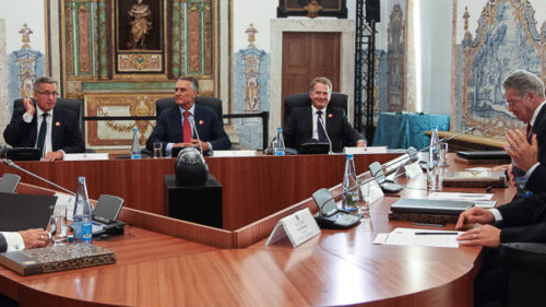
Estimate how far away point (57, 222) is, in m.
2.436
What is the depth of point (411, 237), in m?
2.357
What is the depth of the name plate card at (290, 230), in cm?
226.9
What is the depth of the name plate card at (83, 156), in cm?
458.6
